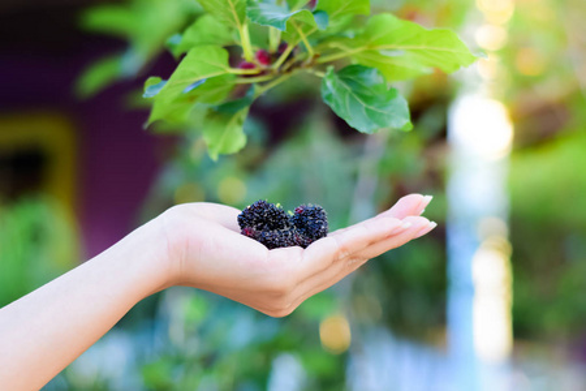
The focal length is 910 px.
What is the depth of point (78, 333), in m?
0.54
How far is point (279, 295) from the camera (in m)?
0.57
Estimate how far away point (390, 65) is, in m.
0.58
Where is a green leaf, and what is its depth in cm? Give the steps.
Position in the image: (404, 48)
Edge pixels: (328, 43), (475, 57)
Span in the image = √((475 − 328)² + (57 − 43)²) = 148 px
True span ≈ 9.0 cm
Depth = focal length × true span ÷ span in the image = 910 × 9.0 ÷ 148 = 55.3 cm
